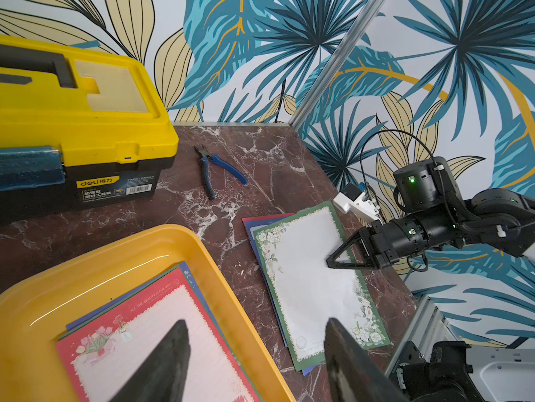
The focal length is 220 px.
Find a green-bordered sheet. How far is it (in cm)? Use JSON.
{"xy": [310, 278], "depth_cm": 41.1}
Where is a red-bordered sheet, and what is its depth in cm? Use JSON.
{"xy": [151, 324], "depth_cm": 33.0}
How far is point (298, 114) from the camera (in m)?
0.911
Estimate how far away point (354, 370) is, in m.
0.066
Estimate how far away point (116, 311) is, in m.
0.319
